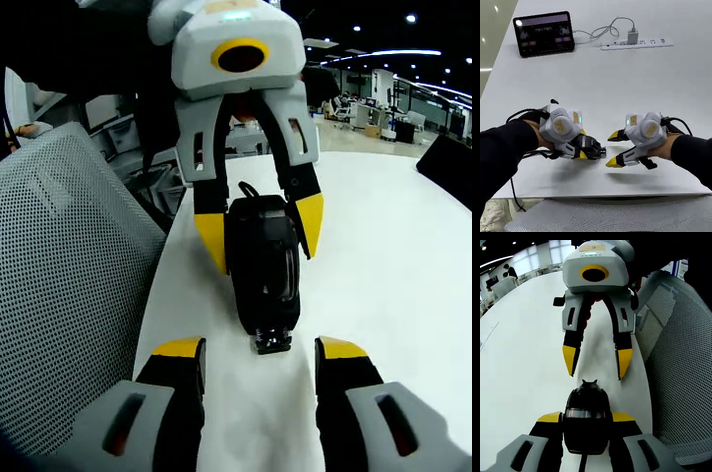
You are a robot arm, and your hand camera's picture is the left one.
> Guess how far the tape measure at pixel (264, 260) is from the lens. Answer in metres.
It's 0.115 m away.
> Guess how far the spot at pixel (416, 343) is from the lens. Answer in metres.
It's 0.103 m away.
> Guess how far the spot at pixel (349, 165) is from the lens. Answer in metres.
It's 0.379 m away.
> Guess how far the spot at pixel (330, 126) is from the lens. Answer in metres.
It's 4.014 m away.
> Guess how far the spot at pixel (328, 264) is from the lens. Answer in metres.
It's 0.188 m away.
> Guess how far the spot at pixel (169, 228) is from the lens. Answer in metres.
It's 0.289 m away.
